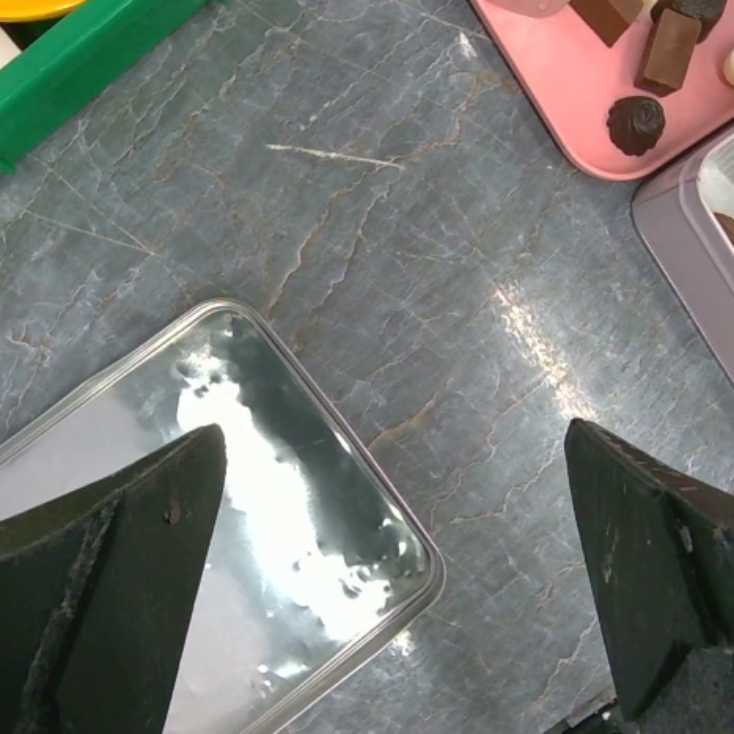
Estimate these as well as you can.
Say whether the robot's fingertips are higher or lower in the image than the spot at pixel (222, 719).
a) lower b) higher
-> b
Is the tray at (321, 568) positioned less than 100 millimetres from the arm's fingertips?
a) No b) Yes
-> a
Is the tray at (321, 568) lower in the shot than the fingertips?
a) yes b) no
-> a
